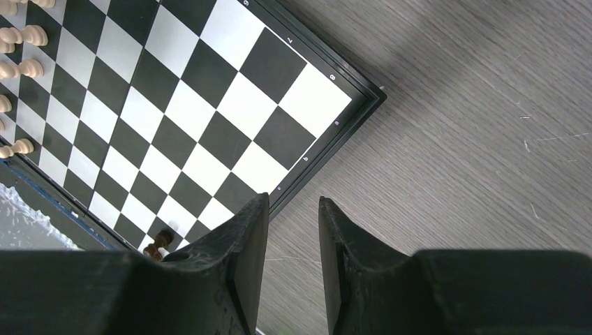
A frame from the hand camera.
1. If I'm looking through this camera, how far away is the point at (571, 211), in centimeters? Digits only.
19.4
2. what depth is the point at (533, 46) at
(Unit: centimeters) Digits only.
16.5
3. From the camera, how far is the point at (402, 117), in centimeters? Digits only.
20.4
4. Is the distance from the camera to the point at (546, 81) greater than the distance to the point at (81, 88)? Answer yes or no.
No
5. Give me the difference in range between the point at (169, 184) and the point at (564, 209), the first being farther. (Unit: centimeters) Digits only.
8.2
